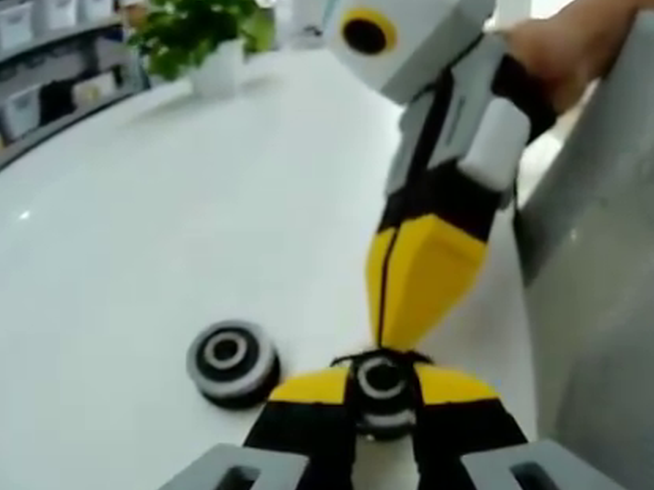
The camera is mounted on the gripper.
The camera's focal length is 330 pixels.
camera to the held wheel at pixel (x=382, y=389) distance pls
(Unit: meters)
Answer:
0.12 meters, roughly.
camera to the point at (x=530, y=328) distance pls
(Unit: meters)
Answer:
0.15 meters, roughly.
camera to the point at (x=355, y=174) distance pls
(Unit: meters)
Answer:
0.31 meters, roughly.
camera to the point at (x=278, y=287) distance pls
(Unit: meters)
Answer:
0.20 meters, roughly.
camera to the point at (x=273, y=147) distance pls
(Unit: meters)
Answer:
0.39 meters, roughly.
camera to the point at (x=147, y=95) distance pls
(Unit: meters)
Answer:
1.01 meters, roughly.
